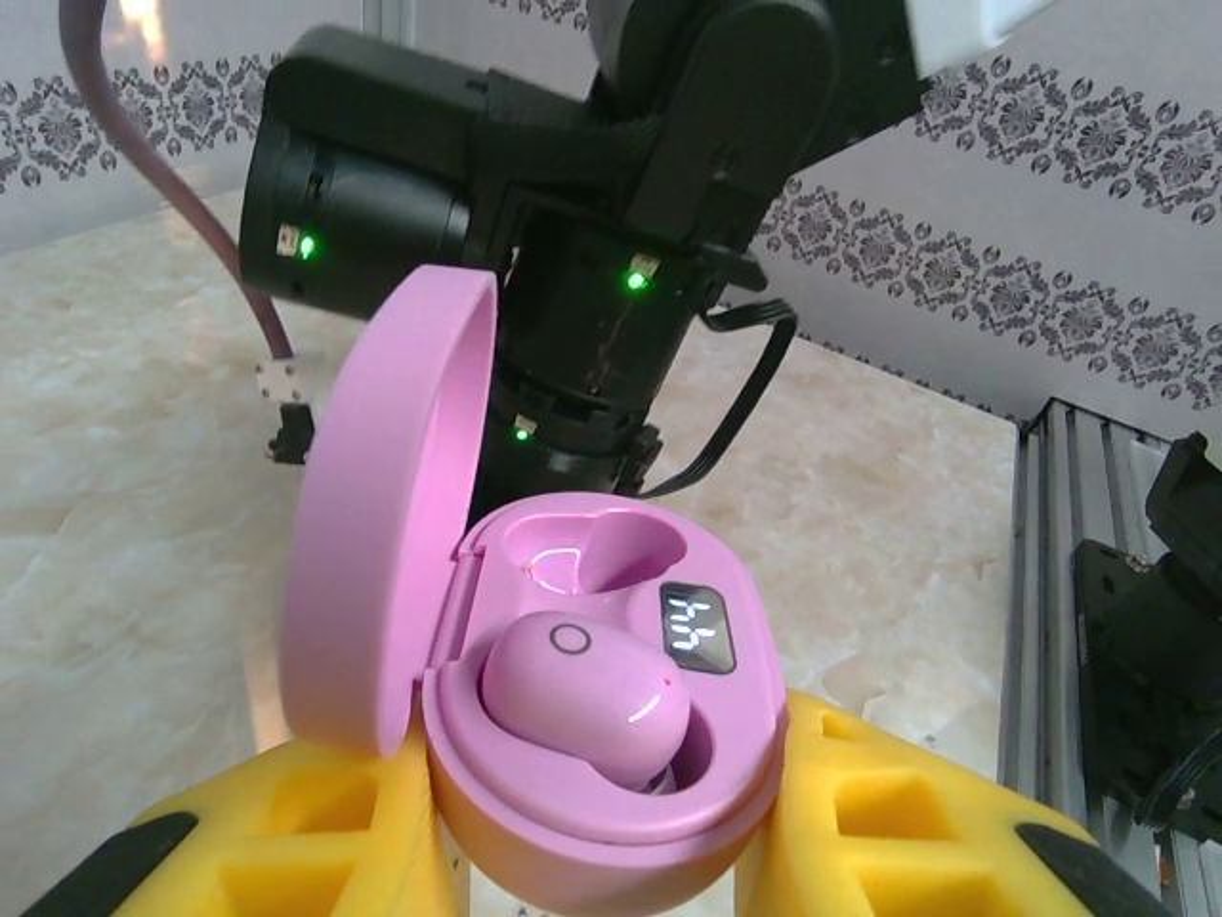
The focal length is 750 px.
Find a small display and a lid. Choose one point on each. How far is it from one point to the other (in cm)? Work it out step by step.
Small display: pixel (697, 627), depth: about 9.0 cm
Lid: pixel (382, 533), depth: about 5.8 cm
Difference in the image plane: about 3.2 cm
Depth difference = 9.0 - 5.8 = 3.2 cm
Total distance = sqrt(difference in the image plane^2 + depth difference^2) = sqrt(3.2^2 + 3.2^2) = 4.5 cm
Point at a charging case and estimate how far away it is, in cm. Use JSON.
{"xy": [745, 755], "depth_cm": 7.4}
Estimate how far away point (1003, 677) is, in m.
0.399
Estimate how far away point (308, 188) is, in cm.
17.8
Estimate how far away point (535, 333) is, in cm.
21.5
